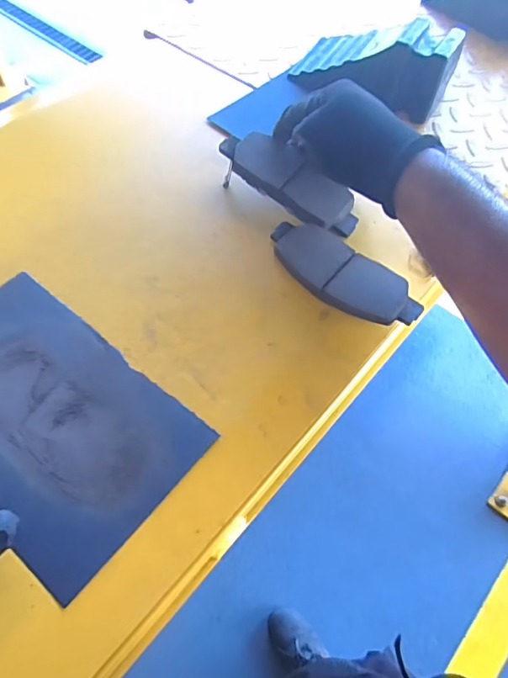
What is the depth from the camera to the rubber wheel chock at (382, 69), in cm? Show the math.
Edges: (296, 63), (438, 106)
Actual span across the view ≈ 16.9 cm
Span in pixels = √((438 − 296)² + (106 − 63)²) = 148 px
Focal length ≈ 470 px
Depth = focal length × actual span / span in pixels = 470 × 16.9 / 148 = 53.7 cm
